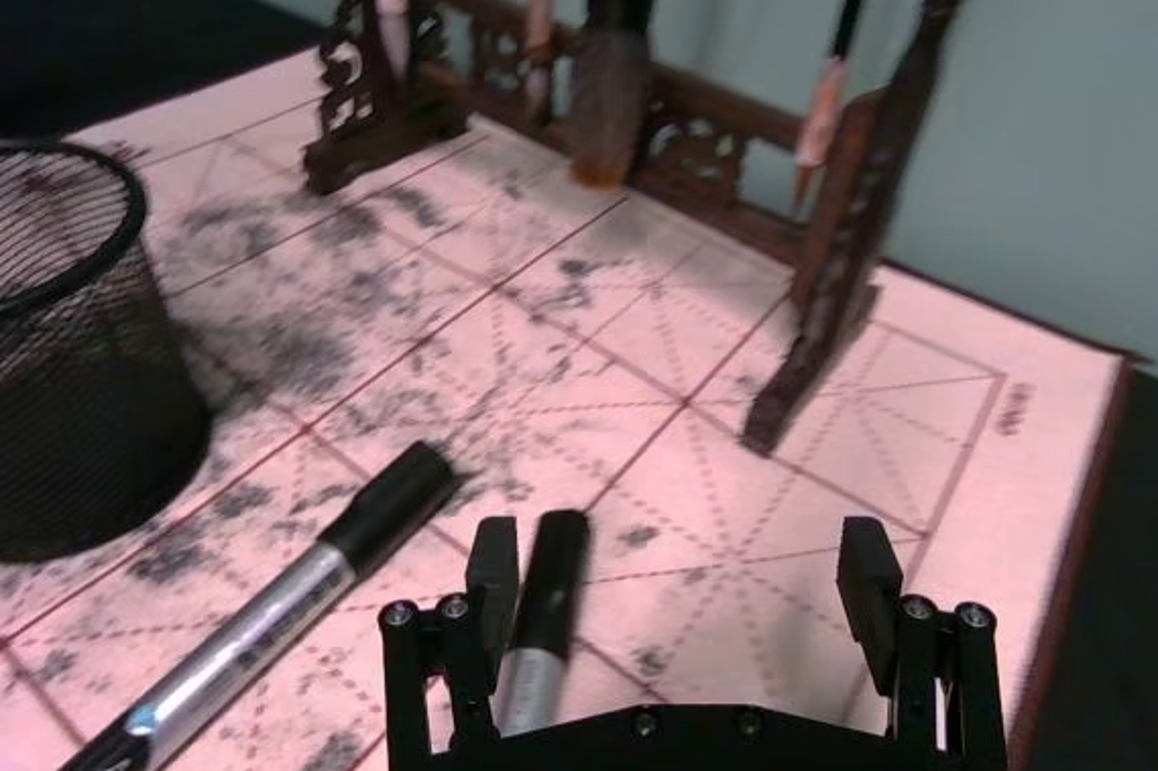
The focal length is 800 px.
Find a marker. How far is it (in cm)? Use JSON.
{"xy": [391, 507], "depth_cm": 24.9}
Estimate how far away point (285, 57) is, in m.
0.507
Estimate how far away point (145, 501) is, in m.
0.250
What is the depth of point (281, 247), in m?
0.363
